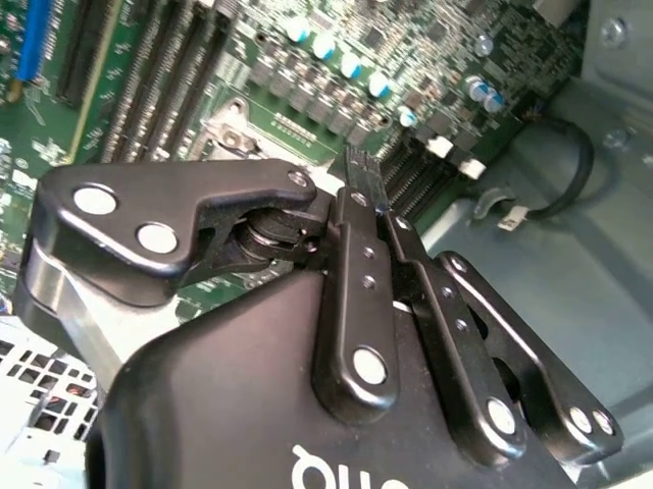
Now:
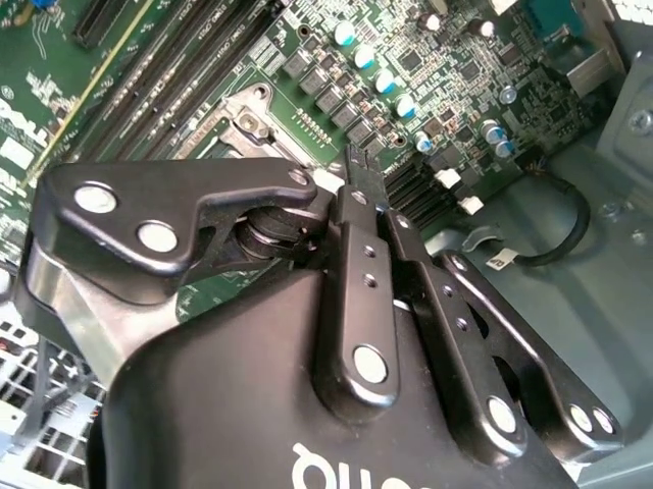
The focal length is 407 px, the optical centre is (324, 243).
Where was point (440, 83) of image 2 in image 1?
[408, 52]
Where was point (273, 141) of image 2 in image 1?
[259, 150]
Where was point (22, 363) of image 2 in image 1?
[93, 404]
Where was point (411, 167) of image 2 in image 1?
[402, 145]
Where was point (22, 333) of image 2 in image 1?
[89, 377]
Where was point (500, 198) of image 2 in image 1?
[507, 154]
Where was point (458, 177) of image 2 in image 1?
[450, 144]
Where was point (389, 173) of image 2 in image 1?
[382, 156]
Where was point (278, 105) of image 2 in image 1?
[256, 115]
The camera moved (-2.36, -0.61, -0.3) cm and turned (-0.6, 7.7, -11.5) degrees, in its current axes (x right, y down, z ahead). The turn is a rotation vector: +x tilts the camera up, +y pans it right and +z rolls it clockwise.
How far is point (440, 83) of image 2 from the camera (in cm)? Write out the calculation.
Match in image 1: (408, 52)
Lens distortion: small
Corrected for the turn = (408, 52) rotated by (0.6, -7.7, 11.5) degrees = (389, 66)
Shift in x = 389 - 440 = -51 px
Pixels from centre = 389 - 324 = 65 px
Depth = (focal length * move right - pixels from centre * move ahead) / shift = (407 * (-2.36) - 65 * (-0.3)) / (-51) = (-960.52 - (-19.5)) / (-51) = -941.02 / (-51) = 18.5 cm
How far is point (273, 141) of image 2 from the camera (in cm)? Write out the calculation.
Match in image 1: (259, 150)
Lens distortion: small
Corrected for the turn = (259, 150) rotated by (0.6, -7.7, 11.5) degrees = (223, 126)
Shift in x = 223 - 273 = -50 px
Pixels from centre = 223 - 324 = -101 px
Depth = (focal length * move right - pixels from centre * move ahead) / shift = (407 * (-2.36) - (-101) * (-0.3)) / (-50) = (-960.52 - 30.3) / (-50) = -990.82 / (-50) = 19.8 cm
